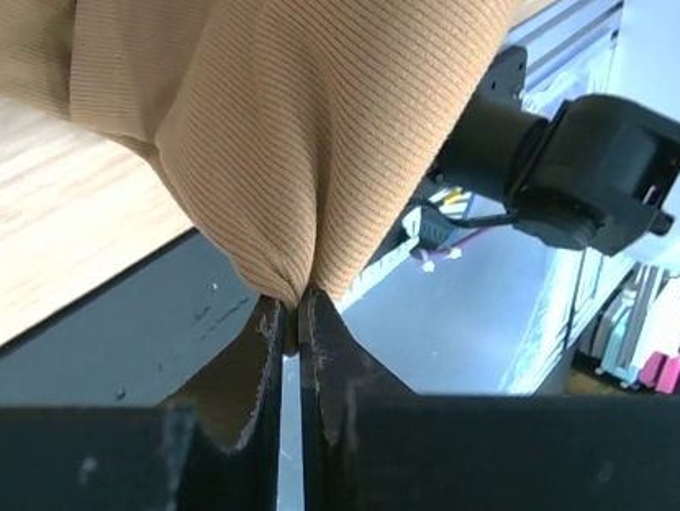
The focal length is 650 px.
Q: Work out whether point (63, 267) or point (413, 379) is the more distant one.
A: point (413, 379)
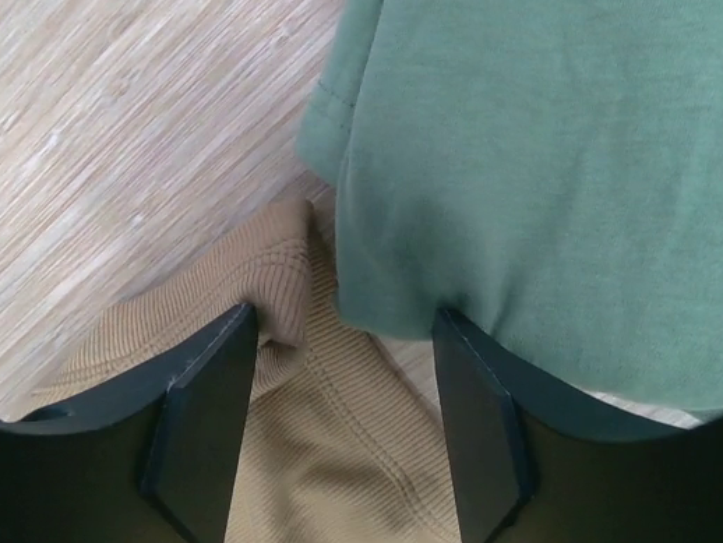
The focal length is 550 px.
Q: Work out whether point (62, 278) or point (660, 419) is the more distant one.
A: point (62, 278)
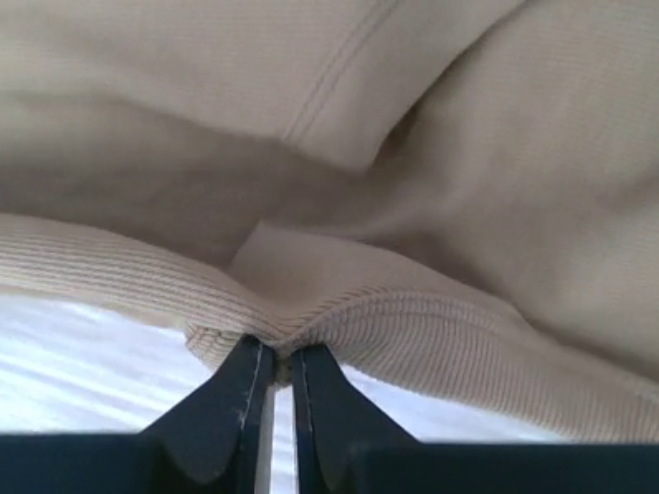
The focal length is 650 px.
Q: Work out whether point (610, 332) or point (321, 448) is the more distant one.
A: point (610, 332)
